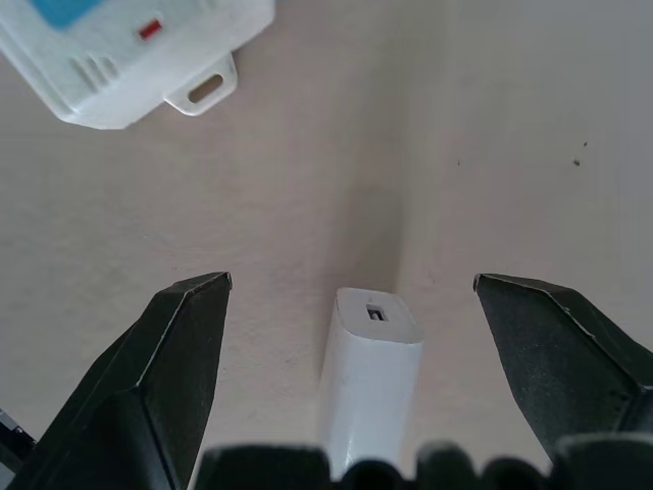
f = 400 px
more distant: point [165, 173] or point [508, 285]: point [165, 173]
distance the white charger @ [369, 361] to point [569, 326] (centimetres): 5.6
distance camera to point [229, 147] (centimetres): 12.6
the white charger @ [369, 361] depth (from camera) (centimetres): 11.4
